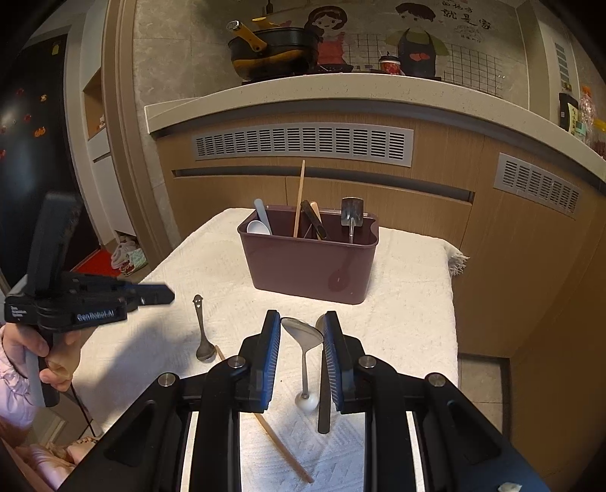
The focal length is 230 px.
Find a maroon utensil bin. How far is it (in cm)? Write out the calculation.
Location: (325, 270)
Endpoints: (242, 246), (372, 260)
Size in pixels = sqrt((372 - 242)**2 + (260 - 246)**2) = 131 px
True size ~ 17.8 cm
Depth = focal length * true size / size in pixels = 230 * 17.8 / 131 = 31.3 cm
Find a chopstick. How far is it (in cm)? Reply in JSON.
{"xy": [268, 429], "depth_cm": 19.2}
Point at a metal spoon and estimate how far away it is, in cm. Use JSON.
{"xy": [308, 337], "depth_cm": 13.9}
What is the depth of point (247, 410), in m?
0.066
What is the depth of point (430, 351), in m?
0.251
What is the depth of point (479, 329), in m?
0.549
